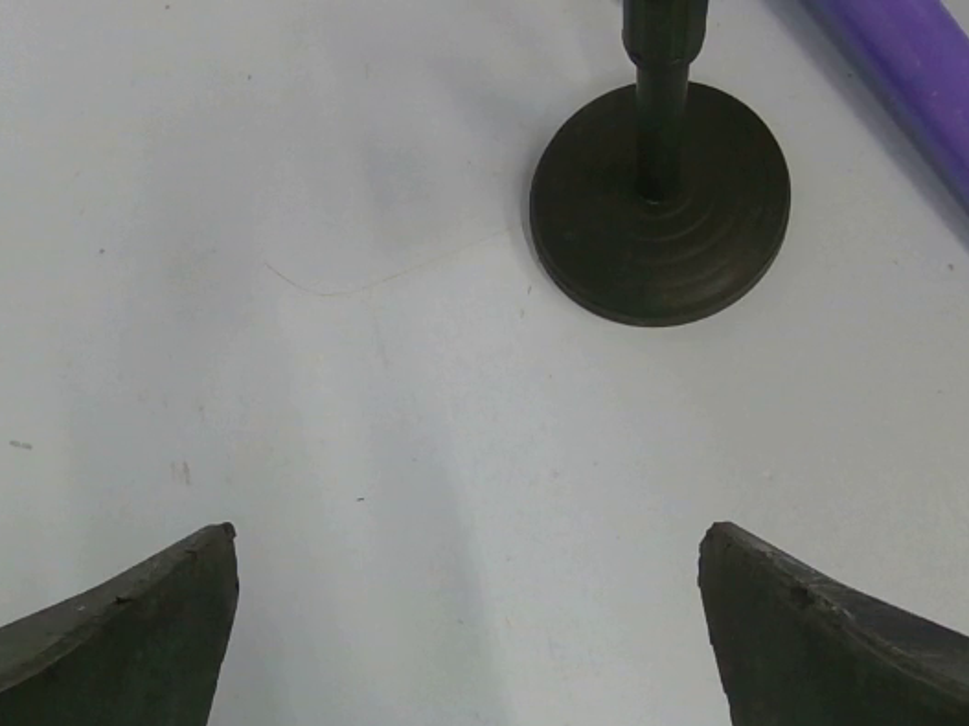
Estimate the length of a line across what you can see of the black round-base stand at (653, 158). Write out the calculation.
Real span ≈ 10.1 cm
Edge pixels: (575, 116), (783, 229)
Span in pixels = √((783 - 575)² + (229 - 116)²) = 237 px
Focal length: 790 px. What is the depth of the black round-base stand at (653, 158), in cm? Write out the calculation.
Distance from the camera = focal length × real span / span in pixels = 790 × 10.1 / 237 = 33.7 cm
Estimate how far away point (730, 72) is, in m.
0.35
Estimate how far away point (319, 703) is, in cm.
33.5
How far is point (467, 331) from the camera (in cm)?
35.2
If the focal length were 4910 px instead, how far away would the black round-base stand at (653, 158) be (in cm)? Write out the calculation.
Distance from the camera = focal length × real span / span in pixels = 4910 × 10.1 / 237 = 209.2 cm
